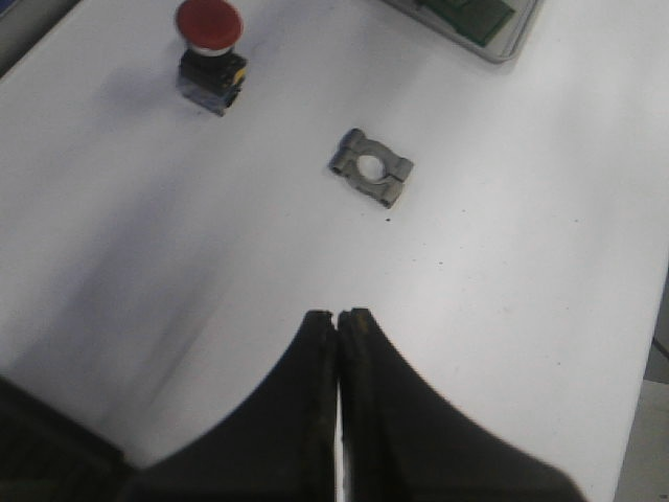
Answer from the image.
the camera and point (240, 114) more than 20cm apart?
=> Yep
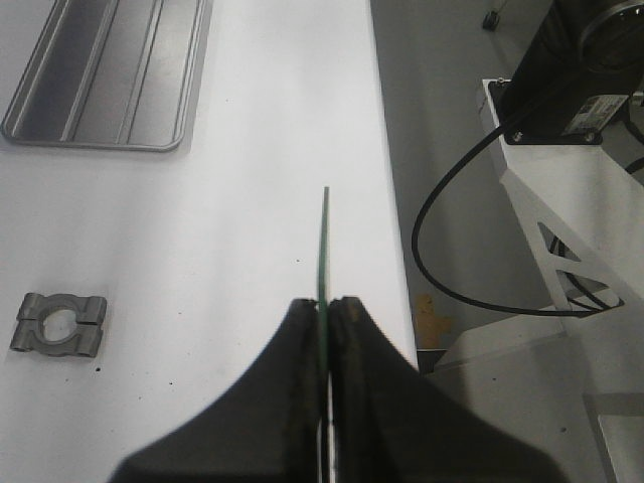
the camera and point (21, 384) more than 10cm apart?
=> Yep
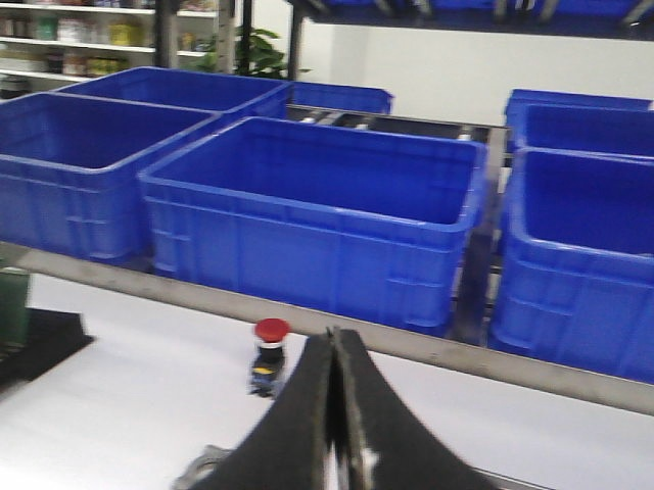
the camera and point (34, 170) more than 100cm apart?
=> Nope
